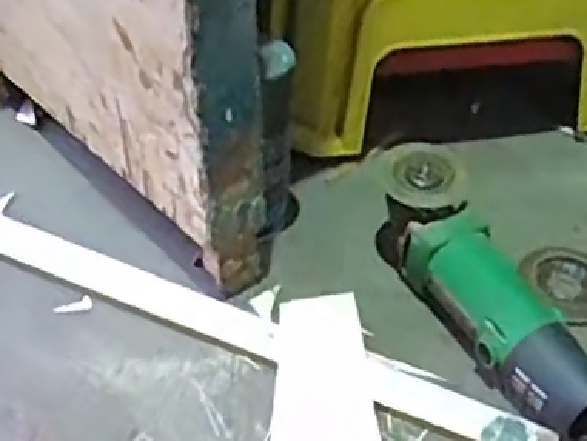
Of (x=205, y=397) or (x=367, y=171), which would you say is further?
(x=367, y=171)

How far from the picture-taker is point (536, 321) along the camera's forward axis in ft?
2.198

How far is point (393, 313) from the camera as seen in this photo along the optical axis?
0.751 metres

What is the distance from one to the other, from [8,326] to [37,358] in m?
0.043

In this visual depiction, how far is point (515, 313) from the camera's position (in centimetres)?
67.5

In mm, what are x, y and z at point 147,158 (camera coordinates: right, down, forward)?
(-110, -47, 719)

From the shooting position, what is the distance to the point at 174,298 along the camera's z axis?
73.8 centimetres

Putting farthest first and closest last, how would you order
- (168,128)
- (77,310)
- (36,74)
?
(36,74)
(77,310)
(168,128)

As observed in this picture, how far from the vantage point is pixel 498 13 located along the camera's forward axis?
2.668 ft

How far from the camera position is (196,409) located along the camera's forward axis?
678 millimetres

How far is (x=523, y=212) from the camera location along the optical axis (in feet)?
2.798

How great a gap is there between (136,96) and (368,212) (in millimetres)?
250

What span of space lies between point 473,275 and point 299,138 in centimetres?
23.6

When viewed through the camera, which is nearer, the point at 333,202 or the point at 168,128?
the point at 168,128

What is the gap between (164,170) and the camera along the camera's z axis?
0.704 m

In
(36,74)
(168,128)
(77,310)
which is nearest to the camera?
(168,128)

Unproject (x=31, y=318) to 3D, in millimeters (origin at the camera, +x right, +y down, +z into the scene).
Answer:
(-198, 75, 731)

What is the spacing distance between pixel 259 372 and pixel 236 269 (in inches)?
3.54

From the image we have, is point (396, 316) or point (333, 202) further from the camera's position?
point (333, 202)

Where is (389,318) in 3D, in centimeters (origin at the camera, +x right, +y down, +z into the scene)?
(7.6, 7.8, 74.5)

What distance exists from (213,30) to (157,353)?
0.253 m

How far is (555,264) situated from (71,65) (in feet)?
1.402

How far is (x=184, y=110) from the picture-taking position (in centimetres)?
63.4
